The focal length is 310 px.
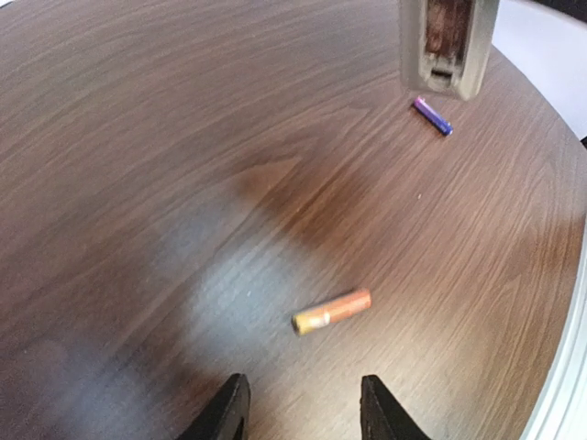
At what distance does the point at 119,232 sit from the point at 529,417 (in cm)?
31.7

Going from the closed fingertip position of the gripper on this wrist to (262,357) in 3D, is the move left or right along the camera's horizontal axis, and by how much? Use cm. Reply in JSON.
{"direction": "left", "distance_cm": 2.1}

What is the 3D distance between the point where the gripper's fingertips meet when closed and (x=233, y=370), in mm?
61

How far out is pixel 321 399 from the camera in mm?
145

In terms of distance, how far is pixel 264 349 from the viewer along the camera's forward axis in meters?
0.148

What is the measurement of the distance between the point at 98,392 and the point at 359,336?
14.4cm

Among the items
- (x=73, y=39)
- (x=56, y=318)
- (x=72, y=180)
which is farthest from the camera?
(x=73, y=39)

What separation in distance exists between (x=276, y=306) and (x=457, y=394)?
13.1 centimetres

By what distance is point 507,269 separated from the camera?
0.210 m

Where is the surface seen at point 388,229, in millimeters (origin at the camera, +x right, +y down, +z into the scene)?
(56, 0, 193)

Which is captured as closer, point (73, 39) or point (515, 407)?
point (515, 407)

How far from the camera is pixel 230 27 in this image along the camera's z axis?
0.777ft

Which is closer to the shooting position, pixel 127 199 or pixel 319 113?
pixel 127 199

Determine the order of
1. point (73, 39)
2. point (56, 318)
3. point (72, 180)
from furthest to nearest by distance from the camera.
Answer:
point (73, 39)
point (72, 180)
point (56, 318)

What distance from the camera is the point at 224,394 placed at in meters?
0.077

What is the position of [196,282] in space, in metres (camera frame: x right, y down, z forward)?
(-0.054, 0.028, 0.152)

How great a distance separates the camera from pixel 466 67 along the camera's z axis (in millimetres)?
140

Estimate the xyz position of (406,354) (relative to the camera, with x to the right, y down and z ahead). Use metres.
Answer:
(0.062, 0.074, 0.165)

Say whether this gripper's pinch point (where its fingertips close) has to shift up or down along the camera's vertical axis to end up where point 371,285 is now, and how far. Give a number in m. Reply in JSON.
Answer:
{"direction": "up", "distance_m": 0.020}

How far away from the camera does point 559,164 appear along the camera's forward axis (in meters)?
0.307

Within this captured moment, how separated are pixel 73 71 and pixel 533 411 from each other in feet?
1.510

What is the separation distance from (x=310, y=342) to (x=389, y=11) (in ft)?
1.326

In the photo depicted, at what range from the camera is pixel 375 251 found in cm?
18.5

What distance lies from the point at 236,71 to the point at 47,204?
0.543ft

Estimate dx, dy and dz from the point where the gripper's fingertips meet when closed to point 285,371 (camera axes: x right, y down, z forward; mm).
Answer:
(-9, 20, 53)

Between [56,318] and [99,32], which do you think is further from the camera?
[99,32]

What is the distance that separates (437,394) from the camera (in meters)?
0.159
